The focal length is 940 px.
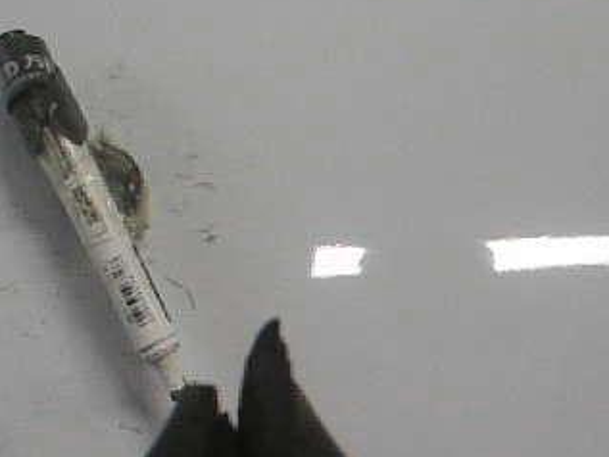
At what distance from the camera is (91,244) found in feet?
0.986

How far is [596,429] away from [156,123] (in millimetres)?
185

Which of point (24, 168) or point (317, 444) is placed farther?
point (24, 168)

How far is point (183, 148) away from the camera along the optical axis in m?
0.331

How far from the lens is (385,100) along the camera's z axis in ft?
1.106

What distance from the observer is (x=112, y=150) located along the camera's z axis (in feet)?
1.058

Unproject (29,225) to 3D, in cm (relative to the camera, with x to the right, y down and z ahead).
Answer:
(-9.6, -0.1, 32.4)

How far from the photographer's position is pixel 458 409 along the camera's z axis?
1.075 feet

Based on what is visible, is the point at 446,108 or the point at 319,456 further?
the point at 446,108

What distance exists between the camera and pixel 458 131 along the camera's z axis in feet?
1.106

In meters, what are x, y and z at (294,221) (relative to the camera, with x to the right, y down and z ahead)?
(-0.003, -0.002, 0.331)

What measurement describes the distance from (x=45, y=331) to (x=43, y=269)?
2.1cm

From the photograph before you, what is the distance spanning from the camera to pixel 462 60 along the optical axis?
0.340 m

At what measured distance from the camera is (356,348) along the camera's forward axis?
0.328 meters

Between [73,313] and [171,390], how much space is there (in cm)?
4.4

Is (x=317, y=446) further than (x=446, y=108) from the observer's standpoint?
No

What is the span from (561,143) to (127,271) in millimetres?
158

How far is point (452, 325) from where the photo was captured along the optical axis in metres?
0.330

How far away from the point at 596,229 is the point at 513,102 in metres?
0.053

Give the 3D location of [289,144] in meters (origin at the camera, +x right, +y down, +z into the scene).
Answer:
(-0.006, -0.030, 0.334)

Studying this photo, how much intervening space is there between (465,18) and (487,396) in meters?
0.133
